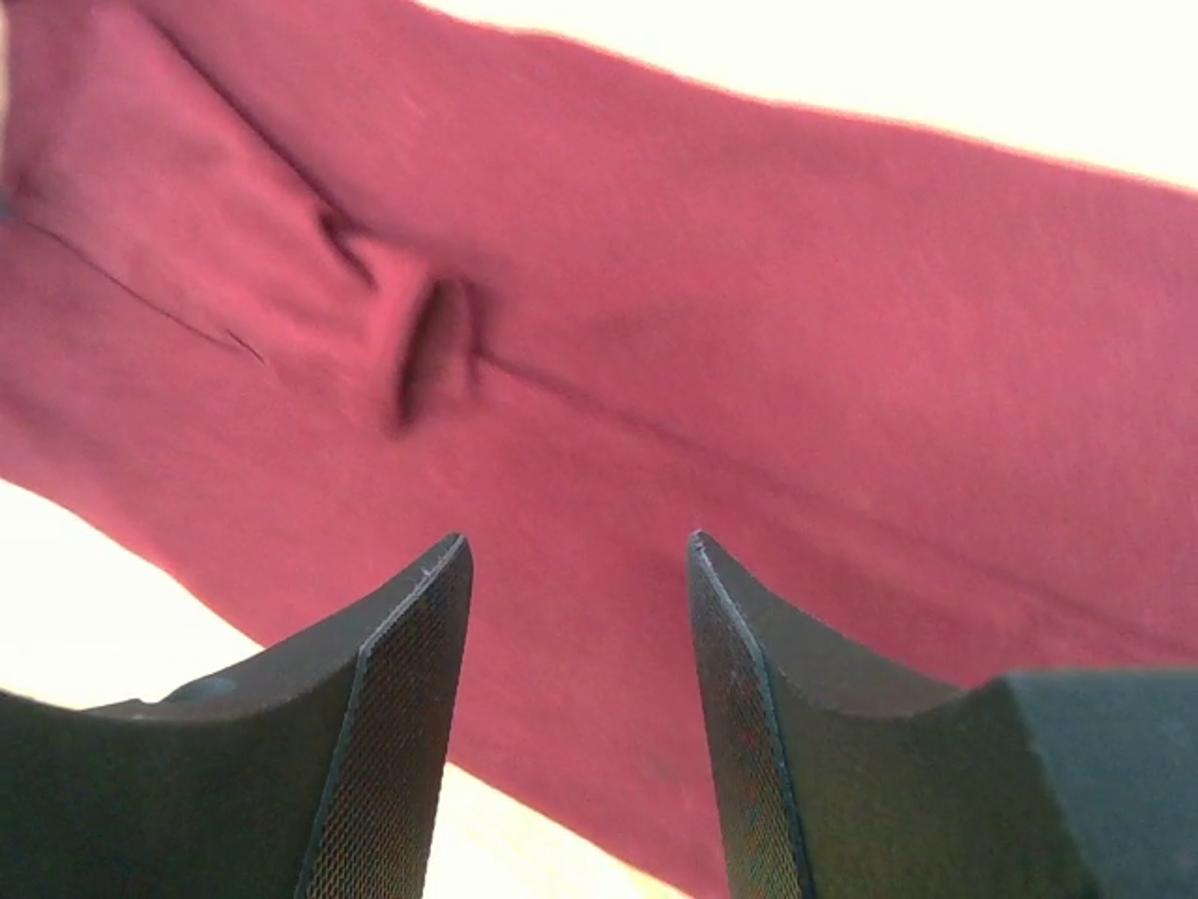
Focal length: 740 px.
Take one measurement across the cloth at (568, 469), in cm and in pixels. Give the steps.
Real span ≈ 22.3 cm
Opposite edges: (492, 781), (666, 76)
Span in the image = sqrt((666 - 492)^2 + (781 - 76)^2) = 726 px
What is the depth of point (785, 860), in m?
0.070
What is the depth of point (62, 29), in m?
0.285
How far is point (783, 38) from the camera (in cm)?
20.4
